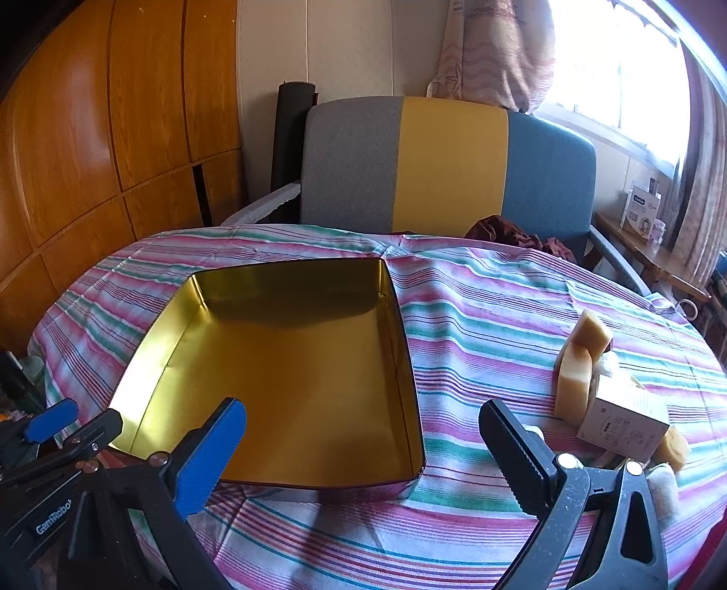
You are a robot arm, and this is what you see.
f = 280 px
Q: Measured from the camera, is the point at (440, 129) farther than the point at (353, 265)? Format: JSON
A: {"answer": true}
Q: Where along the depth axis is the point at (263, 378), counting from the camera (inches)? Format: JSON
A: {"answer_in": 10.3}
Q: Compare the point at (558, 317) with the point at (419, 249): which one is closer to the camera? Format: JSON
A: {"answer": "point at (558, 317)"}
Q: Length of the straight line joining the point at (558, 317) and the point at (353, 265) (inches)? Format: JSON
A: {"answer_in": 12.2}
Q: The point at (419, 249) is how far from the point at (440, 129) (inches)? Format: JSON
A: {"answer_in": 22.6}
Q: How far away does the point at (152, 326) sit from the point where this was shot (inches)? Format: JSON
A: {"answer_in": 9.9}
